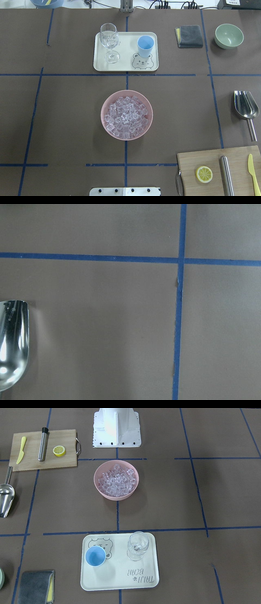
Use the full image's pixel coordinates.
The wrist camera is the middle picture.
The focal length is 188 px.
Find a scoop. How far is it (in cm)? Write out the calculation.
Position in the image: (10, 343)
Edge pixels: (14, 300), (14, 384)
Apparent size = 384 - 300 = 84 px
Actual size ≈ 14.6 cm
Distance = focal length * actual size / apparent size = 188 * 14.6 / 84 = 32.7 cm
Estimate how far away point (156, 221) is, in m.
0.34
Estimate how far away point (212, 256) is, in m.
0.33
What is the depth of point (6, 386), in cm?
31.8
